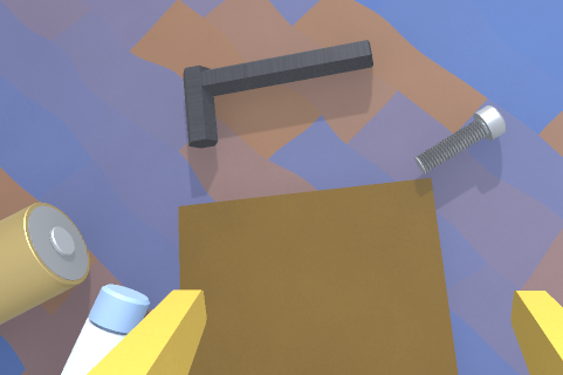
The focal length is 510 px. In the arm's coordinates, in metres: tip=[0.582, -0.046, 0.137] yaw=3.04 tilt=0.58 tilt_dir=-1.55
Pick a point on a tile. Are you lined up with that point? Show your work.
Tile: at (321, 320)
Going straight down, the gripper lands at: (370, 296)
Gap right in the picture ≈ -0.013 m
Gap up in the picture ≈ -0.007 m
Picture right, in the arm's axes = (cos(yaw), sin(yaw)) = (cos(3.04), sin(3.04)) = (-0.995, 0.101)
Picture up, in the arm's axes = (-sin(yaw), cos(yaw)) = (-0.101, -0.995)
Move = gap right × picture right + gap up × picture up = -0.013 × (-0.995, 0.101) + (-0.007) × (-0.101, -0.995) = (0.014, 0.006) m
New position = tip + move = (0.582, -0.046) + (0.014, 0.006) = (0.596, -0.040) m
Distance to move = √(0.014² + 0.006²) = 0.015 m
Lined up (within 0.02 m)? 0.015 < 0.02, so yes
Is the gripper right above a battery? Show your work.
Battery: at (22, 265)
Going straight down, the gripper lands at: (370, 296)
Gap right in the picture ≈ -0.089 m
Gap up in the picture ≈ 0.007 m
Picture right, in the arm's axes = (cos(yaw), sin(yaw)) = (cos(3.04), sin(3.04)) = (-0.995, 0.101)
Picture up, in the arm's axes = (-sin(yaw), cos(yaw)) = (-0.101, -0.995)
Move = gap right × picture right + gap up × picture up = -0.089 × (-0.995, 0.101) + 0.007 × (-0.101, -0.995) = (0.088, -0.016) m
New position = tip + move = (0.582, -0.046) + (0.088, -0.016) = (0.670, -0.062) m
Distance to move = √(0.088² + (-0.016)²) = 0.089 m
Lined up (within 0.02 m)? 0.089 ≥ 0.02, so no
